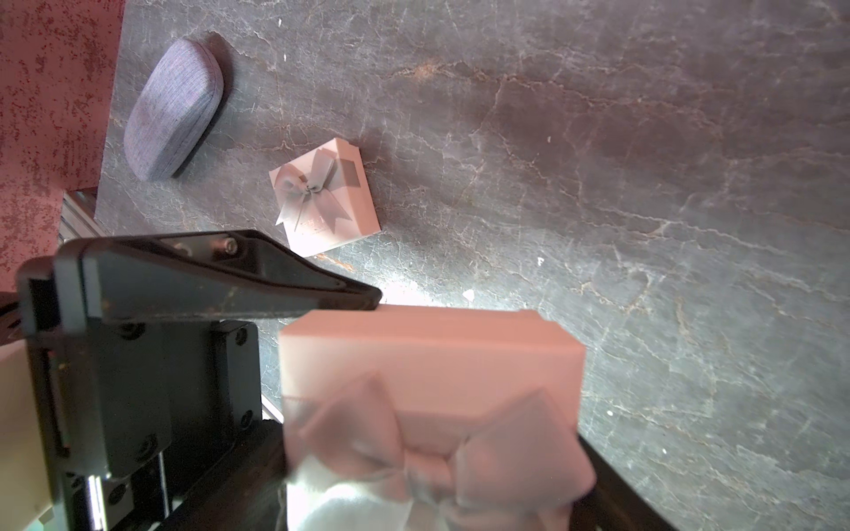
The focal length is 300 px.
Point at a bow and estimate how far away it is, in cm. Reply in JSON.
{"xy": [515, 474], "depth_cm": 6.7}
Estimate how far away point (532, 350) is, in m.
0.068
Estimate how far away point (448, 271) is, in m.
0.247
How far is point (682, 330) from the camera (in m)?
0.193
